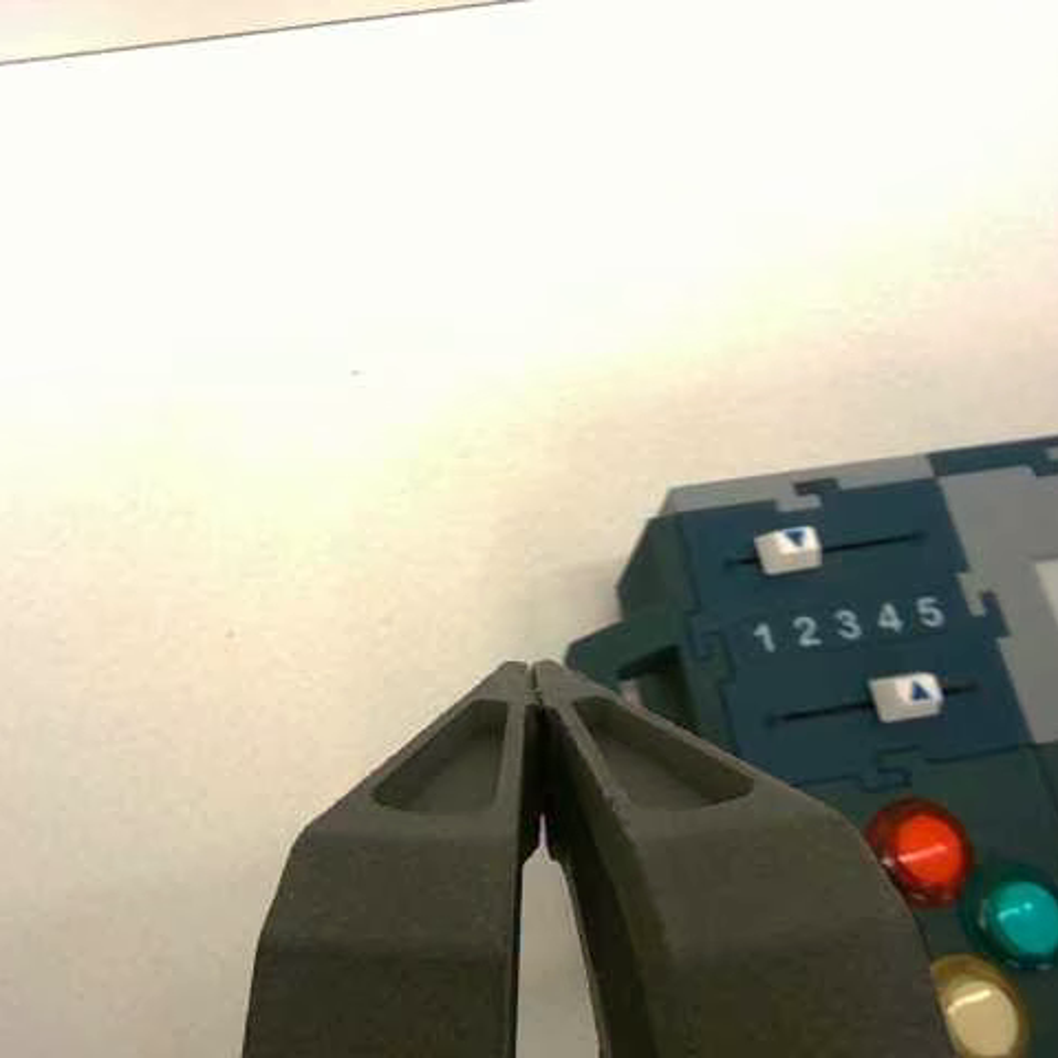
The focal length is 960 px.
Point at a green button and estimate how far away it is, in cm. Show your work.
Location: (1019, 920)
Edges: (997, 948), (1052, 893)
Apparent size = sqrt((1052 - 997)**2 + (948 - 893)**2) = 78 px
Physical size ~ 2.4 cm
Depth = focal length * physical size / apparent size = 960 * 2.4 / 78 = 29.5 cm
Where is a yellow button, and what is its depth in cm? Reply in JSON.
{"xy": [979, 1008], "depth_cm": 27.6}
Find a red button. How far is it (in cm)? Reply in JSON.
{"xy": [924, 849], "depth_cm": 29.0}
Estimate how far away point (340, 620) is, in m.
0.41
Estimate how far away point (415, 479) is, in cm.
43.7
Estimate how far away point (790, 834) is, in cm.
8.4
